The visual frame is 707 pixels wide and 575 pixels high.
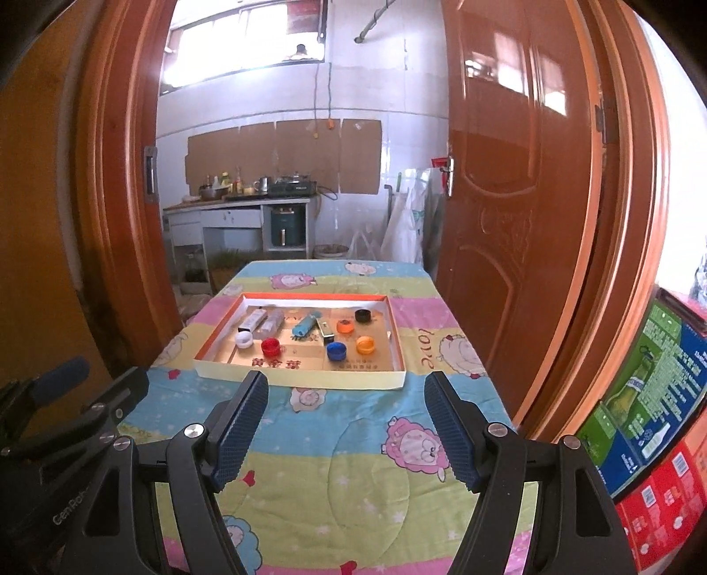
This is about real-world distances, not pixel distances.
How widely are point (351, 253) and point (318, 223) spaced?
839 millimetres

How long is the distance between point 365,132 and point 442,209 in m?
0.951

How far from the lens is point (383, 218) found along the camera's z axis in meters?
2.224

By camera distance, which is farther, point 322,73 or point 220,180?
point 220,180

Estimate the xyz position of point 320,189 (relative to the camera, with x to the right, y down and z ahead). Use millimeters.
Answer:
(-235, -931, 2113)

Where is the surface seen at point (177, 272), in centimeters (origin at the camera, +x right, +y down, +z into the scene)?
(-145.9, -25.8, 199.9)

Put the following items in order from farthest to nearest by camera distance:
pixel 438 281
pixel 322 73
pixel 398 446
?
pixel 322 73 > pixel 438 281 > pixel 398 446

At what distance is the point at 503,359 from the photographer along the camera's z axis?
0.711m

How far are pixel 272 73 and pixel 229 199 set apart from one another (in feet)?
4.147

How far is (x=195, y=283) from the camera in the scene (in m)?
2.027

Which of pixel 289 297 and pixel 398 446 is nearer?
pixel 398 446

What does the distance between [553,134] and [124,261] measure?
34.51 inches

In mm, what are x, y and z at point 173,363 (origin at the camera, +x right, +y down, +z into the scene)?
(-281, 97, 366)

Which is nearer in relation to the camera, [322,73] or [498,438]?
[498,438]

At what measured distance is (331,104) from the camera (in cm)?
182.1

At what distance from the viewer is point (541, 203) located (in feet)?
1.662

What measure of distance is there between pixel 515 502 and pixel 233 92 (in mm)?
2768

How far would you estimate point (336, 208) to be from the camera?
7.176 ft

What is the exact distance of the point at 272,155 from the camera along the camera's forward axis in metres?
2.009

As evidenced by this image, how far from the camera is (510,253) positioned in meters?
0.675

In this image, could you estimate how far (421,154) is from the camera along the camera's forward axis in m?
2.005

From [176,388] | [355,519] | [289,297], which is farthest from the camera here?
[289,297]

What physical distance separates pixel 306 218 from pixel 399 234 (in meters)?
0.643
